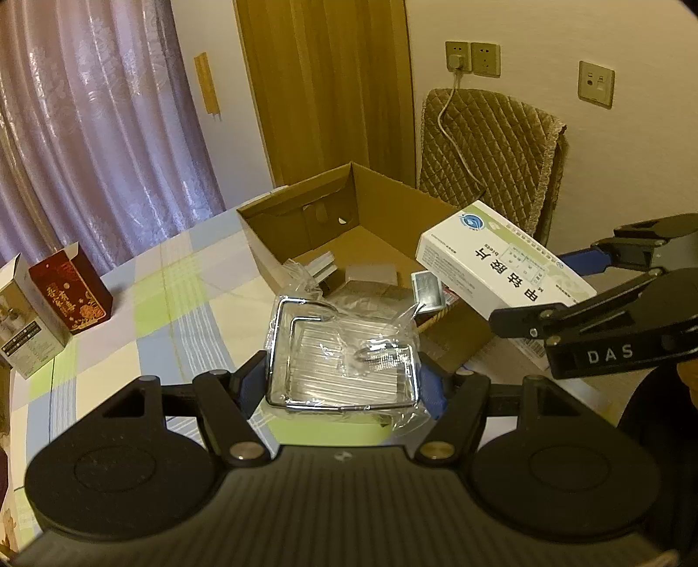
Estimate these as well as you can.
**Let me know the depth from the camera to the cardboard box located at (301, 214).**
20.2 inches

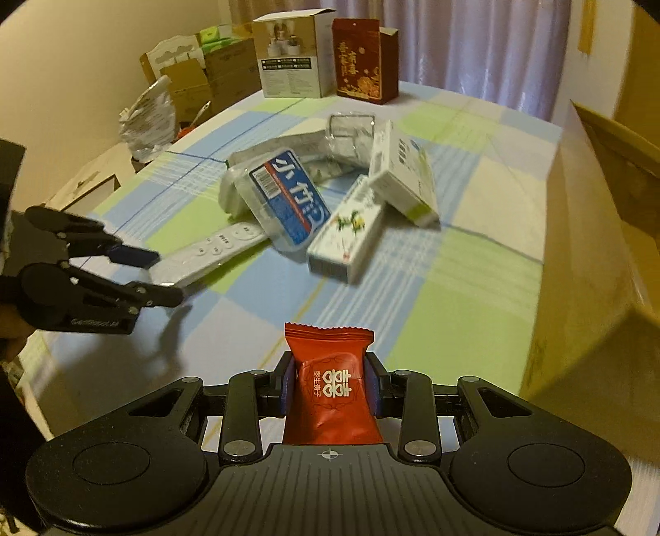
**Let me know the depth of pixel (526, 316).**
8.6 inches

